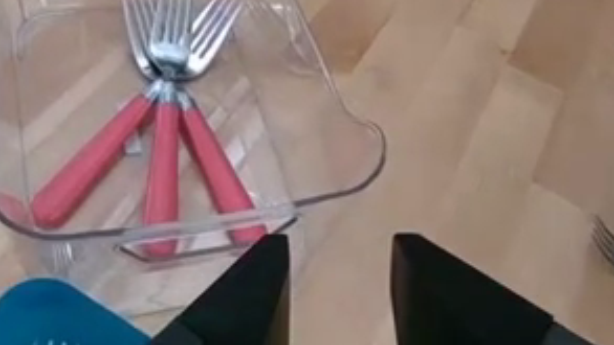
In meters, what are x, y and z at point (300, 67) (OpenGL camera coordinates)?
(-0.005, 0.073, -0.470)

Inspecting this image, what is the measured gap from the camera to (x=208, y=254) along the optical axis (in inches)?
14.60

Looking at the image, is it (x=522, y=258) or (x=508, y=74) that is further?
(x=508, y=74)

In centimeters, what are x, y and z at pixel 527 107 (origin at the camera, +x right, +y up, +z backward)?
(15.8, 4.7, -49.4)

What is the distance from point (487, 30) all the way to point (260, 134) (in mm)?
222

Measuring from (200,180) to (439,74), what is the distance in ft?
0.661

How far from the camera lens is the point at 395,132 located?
1.487 ft

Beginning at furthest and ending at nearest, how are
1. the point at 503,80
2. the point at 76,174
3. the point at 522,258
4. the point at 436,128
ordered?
the point at 503,80, the point at 436,128, the point at 522,258, the point at 76,174

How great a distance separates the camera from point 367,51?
1.624ft

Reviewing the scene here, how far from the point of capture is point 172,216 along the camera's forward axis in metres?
0.373

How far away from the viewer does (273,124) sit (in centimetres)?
43.6

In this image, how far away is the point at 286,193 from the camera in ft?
1.332

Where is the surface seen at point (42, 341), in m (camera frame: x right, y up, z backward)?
(-0.117, -0.075, -0.297)

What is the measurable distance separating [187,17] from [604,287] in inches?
12.39

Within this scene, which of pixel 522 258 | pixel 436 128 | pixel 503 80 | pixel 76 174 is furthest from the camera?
pixel 503 80

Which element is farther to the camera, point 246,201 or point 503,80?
point 503,80

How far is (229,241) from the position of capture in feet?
1.242

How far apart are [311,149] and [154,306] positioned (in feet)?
0.466

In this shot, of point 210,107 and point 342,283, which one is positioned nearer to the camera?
point 342,283

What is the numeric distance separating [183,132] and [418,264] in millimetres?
331

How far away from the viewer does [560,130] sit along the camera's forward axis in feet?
1.597

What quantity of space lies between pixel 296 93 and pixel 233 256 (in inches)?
5.21

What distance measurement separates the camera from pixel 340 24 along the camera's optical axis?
506mm
